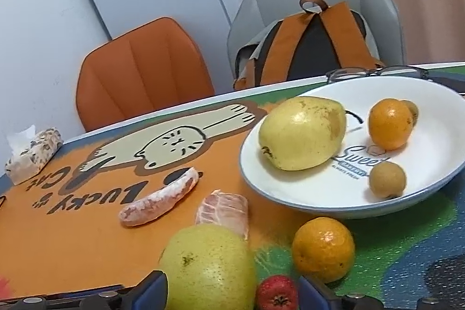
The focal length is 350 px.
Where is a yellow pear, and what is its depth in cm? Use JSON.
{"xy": [302, 132], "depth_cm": 26.6}
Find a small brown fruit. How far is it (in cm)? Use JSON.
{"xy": [388, 180], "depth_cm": 22.5}
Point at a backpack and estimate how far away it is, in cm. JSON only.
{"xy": [308, 44], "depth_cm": 69.9}
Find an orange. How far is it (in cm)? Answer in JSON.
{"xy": [323, 248], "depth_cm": 19.1}
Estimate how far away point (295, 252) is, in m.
0.204
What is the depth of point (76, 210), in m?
0.432
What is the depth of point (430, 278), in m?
0.180
